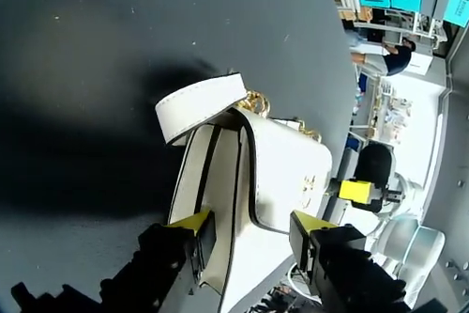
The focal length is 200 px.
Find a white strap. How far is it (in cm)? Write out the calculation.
Location: (197, 104)
Edge pixels: (188, 85), (210, 119)
Size in the image = sqrt((210 - 188)**2 + (119 - 85)**2) = 40 px
Physical size ~ 1.9 cm
Distance from the camera = focal length * physical size / size in the image = 200 * 1.9 / 40 = 9.5 cm
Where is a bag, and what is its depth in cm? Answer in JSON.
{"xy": [271, 173], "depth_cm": 11.0}
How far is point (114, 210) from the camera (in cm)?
9.0
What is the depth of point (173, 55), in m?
0.102
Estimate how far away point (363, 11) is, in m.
0.694
